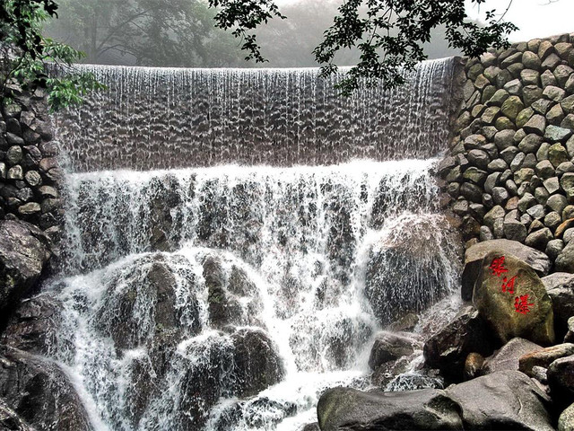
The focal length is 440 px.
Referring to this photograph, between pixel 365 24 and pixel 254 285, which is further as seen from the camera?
pixel 254 285

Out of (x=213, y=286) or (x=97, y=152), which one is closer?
(x=213, y=286)

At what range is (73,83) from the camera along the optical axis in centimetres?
866

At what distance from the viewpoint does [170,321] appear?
28.2 feet

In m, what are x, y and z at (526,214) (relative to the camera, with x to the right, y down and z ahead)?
(4.80, -0.03, 8.90)

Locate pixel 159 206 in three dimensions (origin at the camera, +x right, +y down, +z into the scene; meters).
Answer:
(-3.05, -0.20, 10.59)

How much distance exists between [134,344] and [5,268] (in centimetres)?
265

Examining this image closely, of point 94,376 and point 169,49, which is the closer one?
point 94,376

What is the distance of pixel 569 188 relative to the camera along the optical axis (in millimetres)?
8367

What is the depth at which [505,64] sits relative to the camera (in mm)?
10234

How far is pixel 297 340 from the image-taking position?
9102 millimetres

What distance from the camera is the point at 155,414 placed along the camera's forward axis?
7.50 m

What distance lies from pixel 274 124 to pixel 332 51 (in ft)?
22.6

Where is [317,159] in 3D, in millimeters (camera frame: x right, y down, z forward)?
(823, -1536, 12180)

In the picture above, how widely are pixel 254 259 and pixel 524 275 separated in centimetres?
566

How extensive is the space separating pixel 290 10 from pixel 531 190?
26244 mm

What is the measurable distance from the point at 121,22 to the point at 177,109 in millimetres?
13049

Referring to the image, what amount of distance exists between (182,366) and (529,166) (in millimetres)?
7961

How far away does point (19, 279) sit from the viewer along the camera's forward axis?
8055 millimetres

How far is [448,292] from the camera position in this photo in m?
9.25

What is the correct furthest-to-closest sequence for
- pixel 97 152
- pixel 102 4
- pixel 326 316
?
pixel 102 4 → pixel 97 152 → pixel 326 316

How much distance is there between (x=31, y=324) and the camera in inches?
322

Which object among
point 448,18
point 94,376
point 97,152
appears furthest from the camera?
point 97,152
